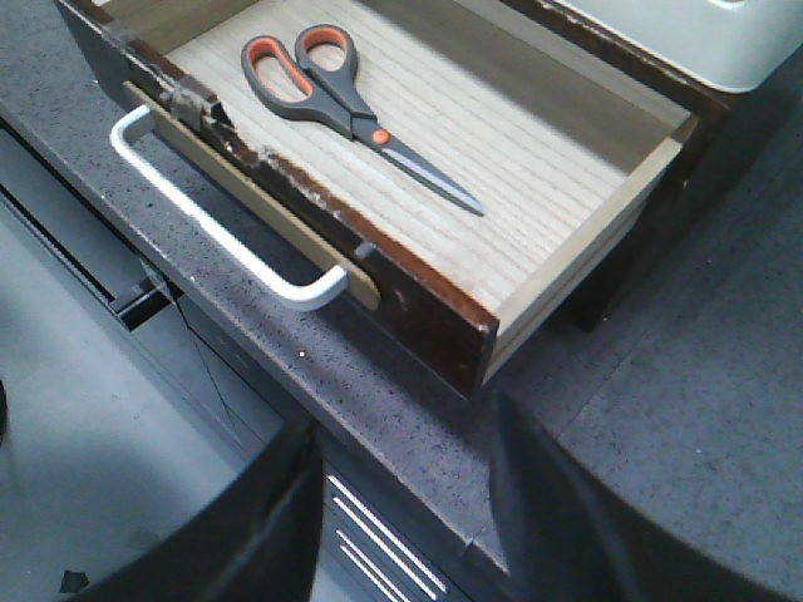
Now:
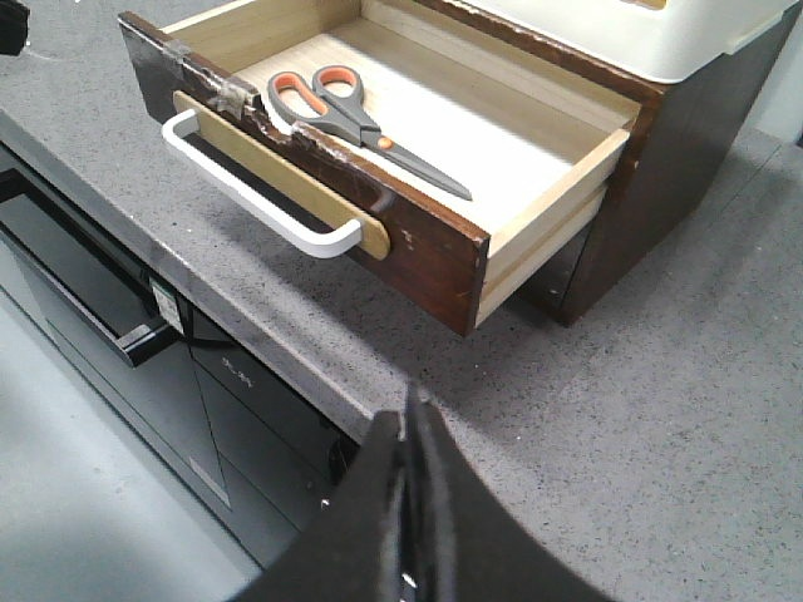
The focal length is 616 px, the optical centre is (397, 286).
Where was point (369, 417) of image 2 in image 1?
[366, 447]
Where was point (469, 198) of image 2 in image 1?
[480, 213]
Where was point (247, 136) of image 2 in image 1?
[210, 148]
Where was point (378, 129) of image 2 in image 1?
[373, 117]
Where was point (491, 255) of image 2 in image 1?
[499, 334]
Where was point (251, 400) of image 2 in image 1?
[249, 377]
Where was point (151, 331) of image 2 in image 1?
[144, 293]
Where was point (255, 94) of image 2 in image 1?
[214, 103]
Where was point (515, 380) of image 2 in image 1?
[527, 400]
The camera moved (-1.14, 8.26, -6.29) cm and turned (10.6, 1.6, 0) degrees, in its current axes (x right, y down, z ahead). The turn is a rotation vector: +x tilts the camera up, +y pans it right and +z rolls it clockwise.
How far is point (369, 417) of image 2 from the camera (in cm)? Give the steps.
Match in image 1: (366, 447)
Lens distortion: small
Without the rotation = (366, 447) rotated by (-10.6, -1.6, 0) degrees = (346, 577)
Parallax in y = 577 - 417 = 160 px
Pixels from centre = 577 - 286 = 291 px
Depth = (focal length × move down - pixels from centre × move ahead) / parallax = (616 × 8.26 - 291 × (-6.29)) / 160 = (5088.16 - (-1830.39)) / 160 = 6918.55 / 160 = 43.2 cm
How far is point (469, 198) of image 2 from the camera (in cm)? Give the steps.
Match in image 1: (480, 213)
Lens distortion: small
Without the rotation = (480, 213) rotated by (-10.6, -1.6, 0) degrees = (462, 327)
Parallax in y = 327 - 198 = 129 px
Pixels from centre = 327 - 286 = 41 px
Depth = (focal length × move down - pixels from centre × move ahead) / parallax = (616 × 8.26 - 41 × (-6.29)) / 129 = (5088.16 - (-257.89)) / 129 = 5346.05 / 129 = 41.4 cm
